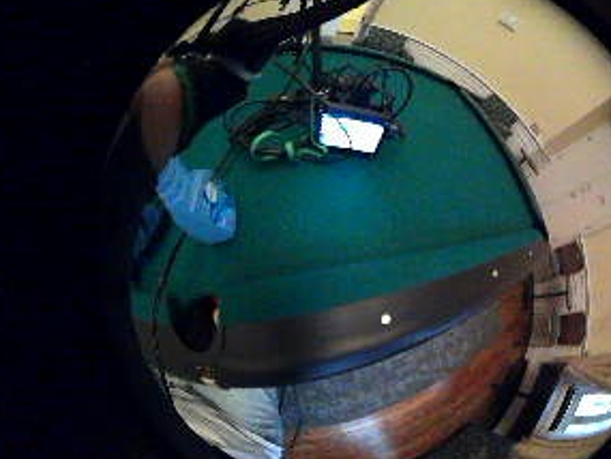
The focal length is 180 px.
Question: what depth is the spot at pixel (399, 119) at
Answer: The depth is 0.389 m.

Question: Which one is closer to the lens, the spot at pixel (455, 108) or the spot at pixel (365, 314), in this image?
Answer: The spot at pixel (365, 314) is closest.

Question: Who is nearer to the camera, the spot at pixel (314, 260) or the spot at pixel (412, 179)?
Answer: That would be the spot at pixel (314, 260).

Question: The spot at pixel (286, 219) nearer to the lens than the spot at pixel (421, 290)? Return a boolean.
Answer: false

